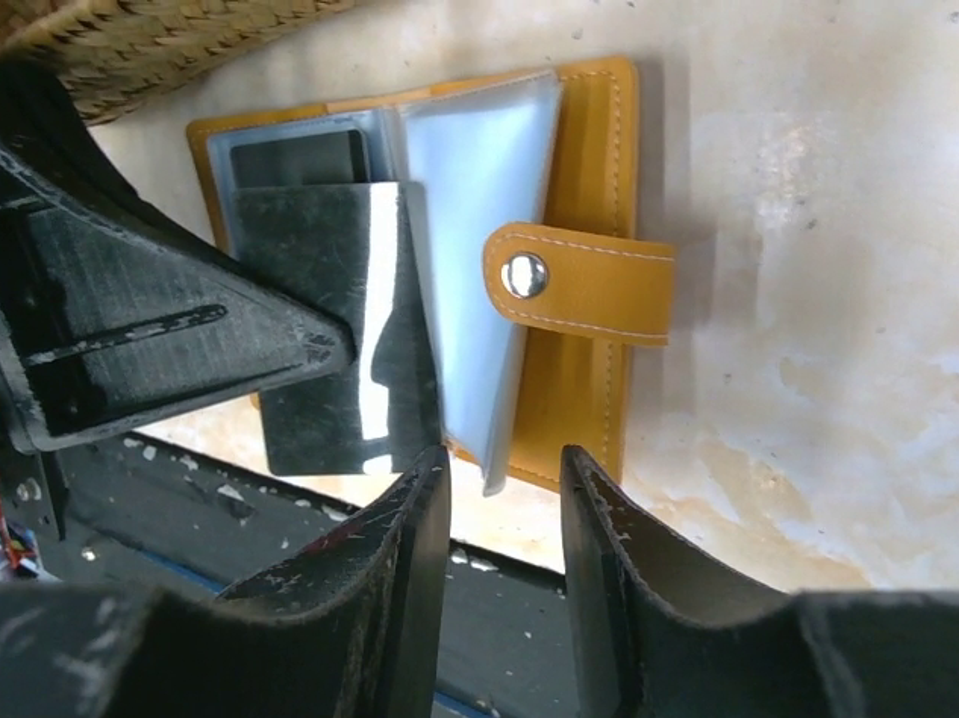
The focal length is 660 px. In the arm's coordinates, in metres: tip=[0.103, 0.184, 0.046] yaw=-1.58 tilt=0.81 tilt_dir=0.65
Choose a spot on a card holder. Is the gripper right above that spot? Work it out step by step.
Card holder: pixel (596, 314)
Where the gripper would land: (567, 421)
Offset right in the image ≈ 0.015 m
Offset up in the image ≈ 0.032 m
Image right, in the arm's axes = (cos(yaw), sin(yaw)) = (cos(-1.58), sin(-1.58)) = (-0.009, -1.000)
Image up, in the arm's axes = (-sin(yaw), cos(yaw)) = (1.000, -0.009)
Move = offset right * image right + offset up * image up = 0.015 * (-0.009, -1.000) + 0.032 * (1.000, -0.009) = (0.032, -0.015) m
Target = tip + move = (0.103, 0.184) + (0.032, -0.015) = (0.135, 0.169) m
Distance to move = sqrt(0.032^2 + (-0.015)^2) = 0.035 m
Lined up (within 0.02 m)? 0.035 >= 0.02, so no
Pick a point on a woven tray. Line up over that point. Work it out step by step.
Woven tray: pixel (128, 49)
Where the gripper would land: (567, 421)
Offset right in the image ≈ -0.126 m
Offset up in the image ≈ 0.098 m
Image right, in the arm's axes = (cos(yaw), sin(yaw)) = (cos(-1.58), sin(-1.58)) = (-0.009, -1.000)
Image up, in the arm's axes = (-sin(yaw), cos(yaw)) = (1.000, -0.009)
Move = offset right * image right + offset up * image up = -0.126 * (-0.009, -1.000) + 0.098 * (1.000, -0.009) = (0.099, 0.125) m
Target = tip + move = (0.103, 0.184) + (0.099, 0.125) = (0.202, 0.309) m
Distance to move = sqrt(0.099^2 + 0.125^2) = 0.159 m
Lined up before the move (within 0.02 m)? 0.159 >= 0.02, so no
